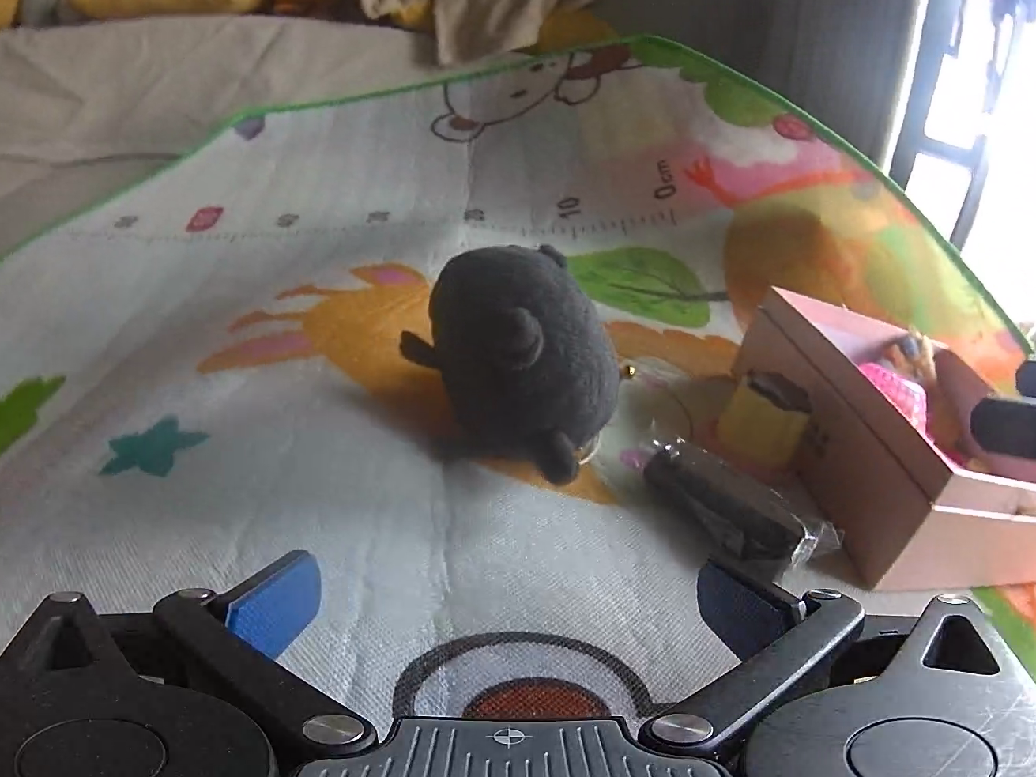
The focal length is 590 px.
Prompt: which way should the pink box at pixel (924,522) move sideways to be horizontally centered in the image? one word please. Return JSON.
Response: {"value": "left"}

Prompt: Does the black plush toy measure wider than 0.03 metres? Return JSON.
Response: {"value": true}

Prompt: The black plush toy is where the pink box at pixel (924,522) has to end up. Which way does it move, left or right? Return JSON.
Response: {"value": "left"}

Prompt: To get the black plush toy to the pink box at pixel (924,522), which way does it have to go in the frame: down or up? Return JSON.
Response: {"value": "down"}

